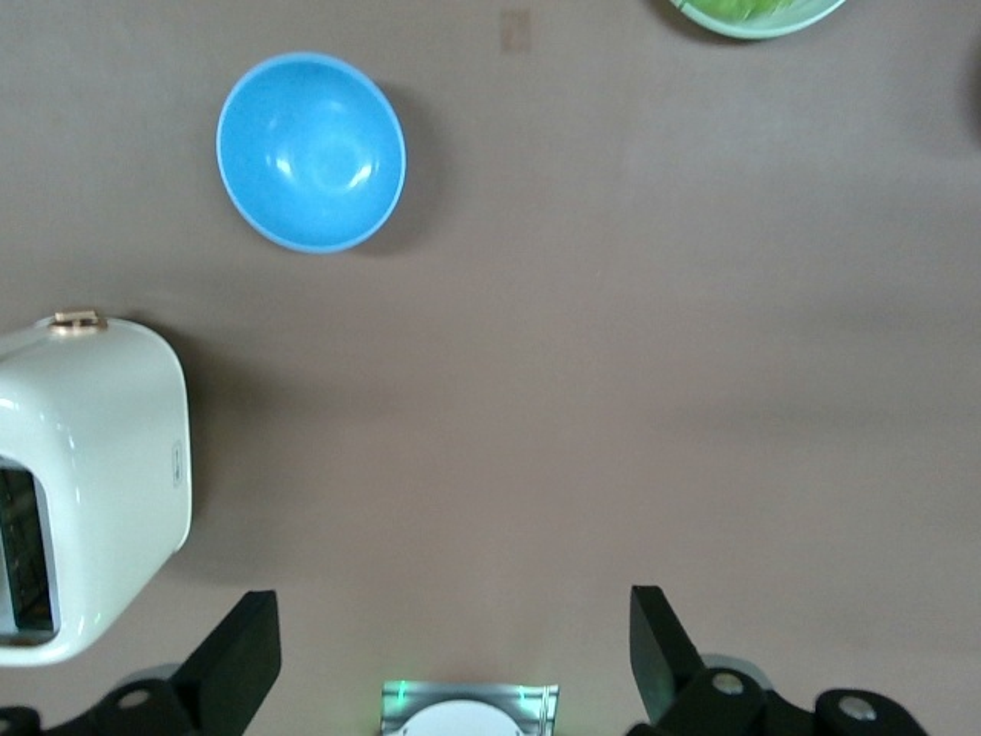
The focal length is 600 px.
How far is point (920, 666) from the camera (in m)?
0.670
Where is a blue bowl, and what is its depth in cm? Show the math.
Position in the image: (311, 141)
Endpoints: (245, 218), (376, 86)
Size in pixels = √((376 - 245)² + (218 - 86)²) = 186 px
Real size ≈ 13.5 cm
Distance from the camera = focal length × real size / size in pixels = 600 × 13.5 / 186 = 43.5 cm
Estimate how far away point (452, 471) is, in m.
0.572
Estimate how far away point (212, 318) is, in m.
0.517
